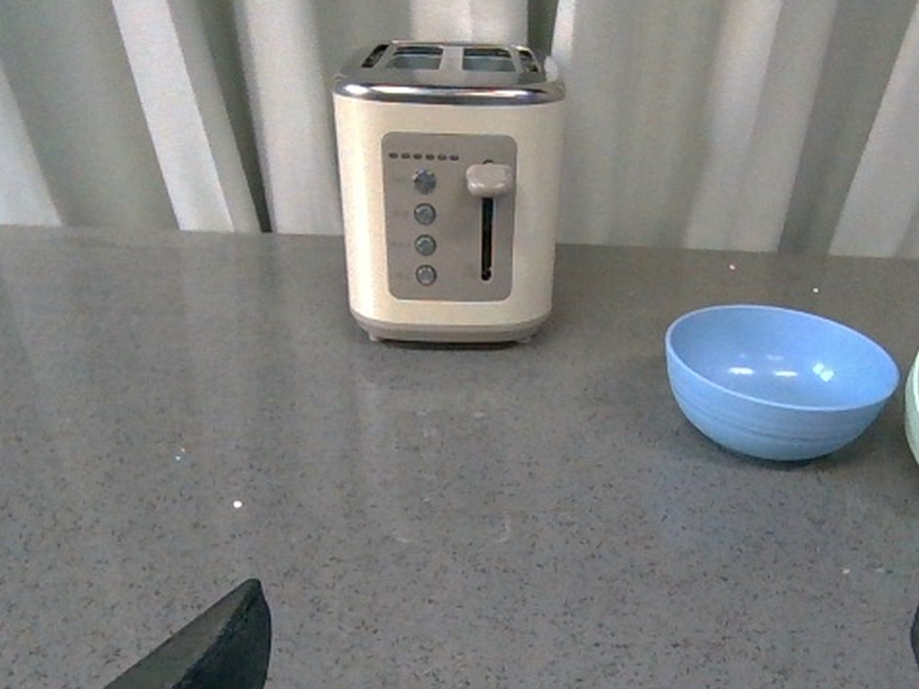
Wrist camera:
tool-frame planar end effector move to the toaster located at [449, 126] (centimeters; count right and down as positive): (-4.7, -0.2)
